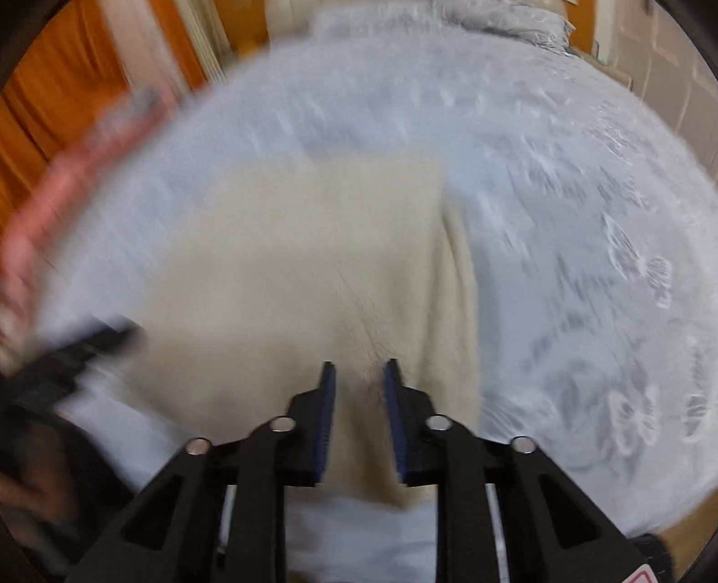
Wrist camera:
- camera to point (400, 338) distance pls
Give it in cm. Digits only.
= 14.6
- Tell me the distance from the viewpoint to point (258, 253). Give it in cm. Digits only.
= 18.8
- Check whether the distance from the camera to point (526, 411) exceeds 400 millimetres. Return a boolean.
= false
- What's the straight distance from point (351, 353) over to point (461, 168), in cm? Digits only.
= 24.5
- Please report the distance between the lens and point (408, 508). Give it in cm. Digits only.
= 13.9
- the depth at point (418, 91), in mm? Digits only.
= 406
